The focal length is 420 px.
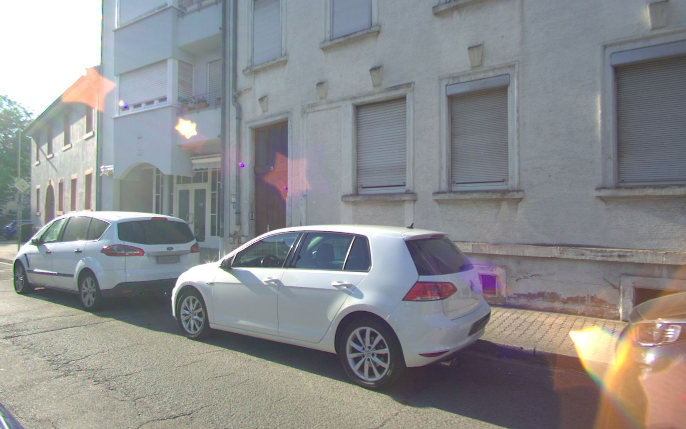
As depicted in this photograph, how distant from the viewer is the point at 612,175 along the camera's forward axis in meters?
5.87

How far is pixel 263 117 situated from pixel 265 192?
1.77 m

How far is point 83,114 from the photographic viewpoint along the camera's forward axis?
16789 millimetres

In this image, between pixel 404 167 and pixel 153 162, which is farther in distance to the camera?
pixel 153 162

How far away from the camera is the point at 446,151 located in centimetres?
725

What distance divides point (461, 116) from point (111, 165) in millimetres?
11225

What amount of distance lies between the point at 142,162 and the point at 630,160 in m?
13.1

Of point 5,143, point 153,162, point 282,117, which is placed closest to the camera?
point 282,117

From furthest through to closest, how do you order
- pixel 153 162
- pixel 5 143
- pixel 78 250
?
pixel 5 143 → pixel 153 162 → pixel 78 250

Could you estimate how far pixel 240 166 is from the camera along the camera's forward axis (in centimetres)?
1034

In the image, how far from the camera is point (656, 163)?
5723 mm

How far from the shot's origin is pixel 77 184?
17419mm

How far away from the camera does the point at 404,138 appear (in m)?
7.86

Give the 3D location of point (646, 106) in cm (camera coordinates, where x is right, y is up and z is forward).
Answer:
(408, 141, 573)

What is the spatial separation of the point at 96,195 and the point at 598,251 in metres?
15.5

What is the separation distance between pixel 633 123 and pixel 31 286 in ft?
35.5

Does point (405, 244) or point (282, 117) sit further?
point (282, 117)

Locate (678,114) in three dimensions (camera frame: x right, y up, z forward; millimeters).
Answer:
(4369, 1266, 5566)

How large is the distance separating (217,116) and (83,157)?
9.39 meters

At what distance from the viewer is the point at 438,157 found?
7319 millimetres

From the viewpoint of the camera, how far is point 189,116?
37.6 ft

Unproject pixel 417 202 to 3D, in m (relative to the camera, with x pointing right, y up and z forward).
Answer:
(1.33, 0.20, 7.55)

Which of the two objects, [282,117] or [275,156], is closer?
[282,117]
